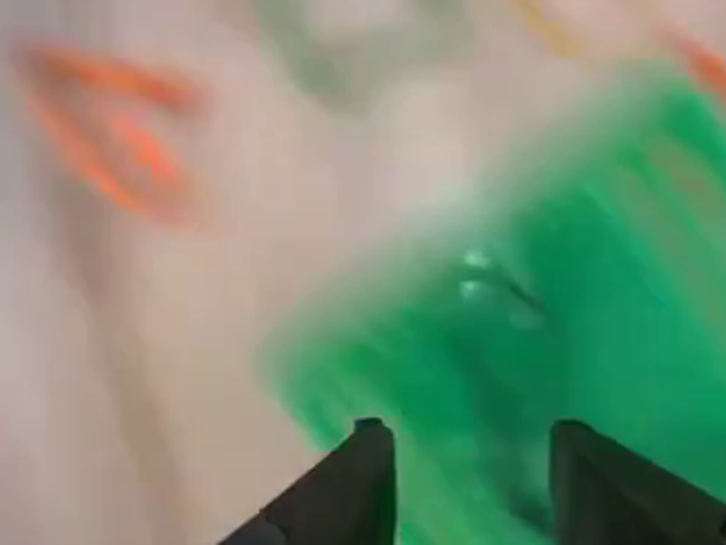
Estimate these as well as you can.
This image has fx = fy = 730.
> Is the green basket at pixel (622, 304) positioned less than 9.6 in from the arm's fingertips? Return JSON.
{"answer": true}
